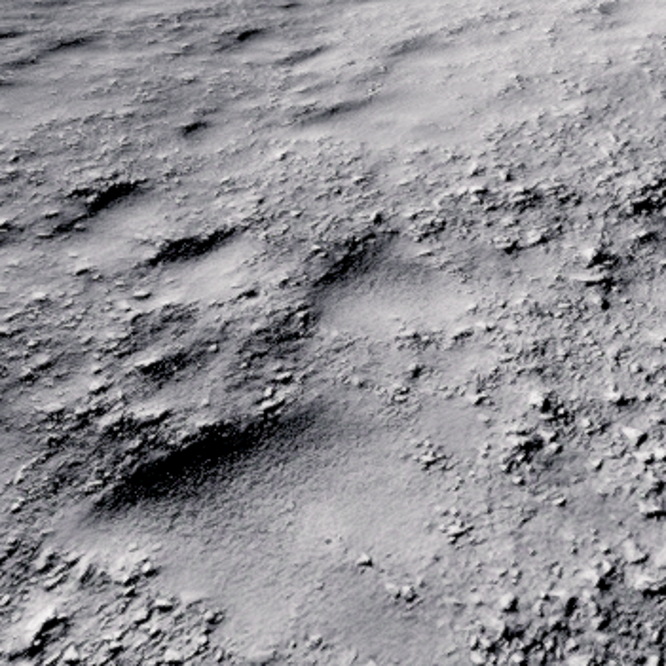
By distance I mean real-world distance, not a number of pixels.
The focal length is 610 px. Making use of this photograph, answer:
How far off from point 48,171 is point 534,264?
3972mm

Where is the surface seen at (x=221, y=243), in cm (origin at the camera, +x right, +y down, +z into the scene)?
(-81, -62, 431)

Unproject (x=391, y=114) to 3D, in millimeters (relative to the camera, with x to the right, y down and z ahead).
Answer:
(503, -1952, 5668)

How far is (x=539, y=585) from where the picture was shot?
2.31 metres

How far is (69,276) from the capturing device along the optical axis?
4.01 metres

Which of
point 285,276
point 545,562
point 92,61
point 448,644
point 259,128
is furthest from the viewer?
point 92,61

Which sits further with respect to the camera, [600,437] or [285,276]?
[285,276]

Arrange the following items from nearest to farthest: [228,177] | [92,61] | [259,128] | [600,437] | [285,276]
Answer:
[600,437] → [285,276] → [228,177] → [259,128] → [92,61]

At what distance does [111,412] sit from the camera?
311 centimetres

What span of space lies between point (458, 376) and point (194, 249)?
2140 mm

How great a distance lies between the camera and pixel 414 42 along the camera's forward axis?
7.14 meters

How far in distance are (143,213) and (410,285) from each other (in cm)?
222

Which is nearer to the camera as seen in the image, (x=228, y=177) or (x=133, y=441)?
(x=133, y=441)

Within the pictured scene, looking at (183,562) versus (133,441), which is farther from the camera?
(133,441)

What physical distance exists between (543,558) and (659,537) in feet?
1.53

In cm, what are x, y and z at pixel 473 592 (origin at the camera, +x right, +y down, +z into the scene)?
(52, 99, 229)

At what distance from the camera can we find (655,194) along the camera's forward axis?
4311 millimetres

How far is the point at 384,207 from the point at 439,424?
2.08 meters

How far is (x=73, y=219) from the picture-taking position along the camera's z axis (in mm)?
4541

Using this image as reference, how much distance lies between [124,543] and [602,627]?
6.22 feet

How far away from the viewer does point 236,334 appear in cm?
353

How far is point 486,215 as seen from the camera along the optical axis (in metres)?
4.30

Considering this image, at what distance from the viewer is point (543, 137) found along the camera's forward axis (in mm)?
5051
